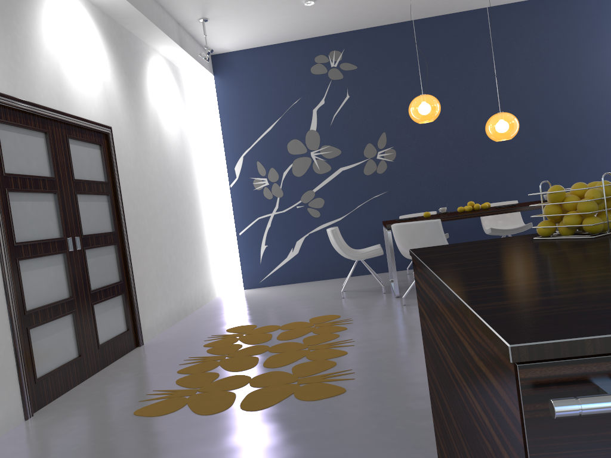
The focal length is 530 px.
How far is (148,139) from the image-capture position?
577 cm

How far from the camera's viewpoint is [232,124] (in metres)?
7.79

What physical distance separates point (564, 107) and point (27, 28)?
656 cm

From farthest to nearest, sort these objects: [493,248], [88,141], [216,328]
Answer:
[216,328] > [88,141] > [493,248]

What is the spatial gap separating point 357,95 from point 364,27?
0.95 meters

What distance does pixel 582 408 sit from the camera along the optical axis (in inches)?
21.6

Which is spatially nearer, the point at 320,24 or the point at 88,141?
the point at 88,141

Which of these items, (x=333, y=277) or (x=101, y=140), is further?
(x=333, y=277)

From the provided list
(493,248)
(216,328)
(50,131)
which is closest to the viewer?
(493,248)

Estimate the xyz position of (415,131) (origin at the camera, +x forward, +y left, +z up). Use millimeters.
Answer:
(7516, -1564, 1386)

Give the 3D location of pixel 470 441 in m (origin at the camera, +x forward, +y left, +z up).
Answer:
(1.03, -0.32, -0.41)

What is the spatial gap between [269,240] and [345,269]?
1.19 m

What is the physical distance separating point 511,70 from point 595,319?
7.50m

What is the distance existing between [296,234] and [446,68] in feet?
10.4

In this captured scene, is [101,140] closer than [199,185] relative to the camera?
Yes

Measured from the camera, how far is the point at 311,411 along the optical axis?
2.76 metres

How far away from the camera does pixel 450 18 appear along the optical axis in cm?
739

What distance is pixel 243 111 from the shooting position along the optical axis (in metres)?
7.77

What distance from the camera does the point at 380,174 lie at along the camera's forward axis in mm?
7598

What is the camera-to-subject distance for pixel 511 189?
742cm

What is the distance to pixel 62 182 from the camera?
4.03m

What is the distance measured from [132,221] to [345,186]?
11.3 ft

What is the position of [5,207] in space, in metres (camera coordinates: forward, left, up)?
(3.34, 1.90, 0.13)
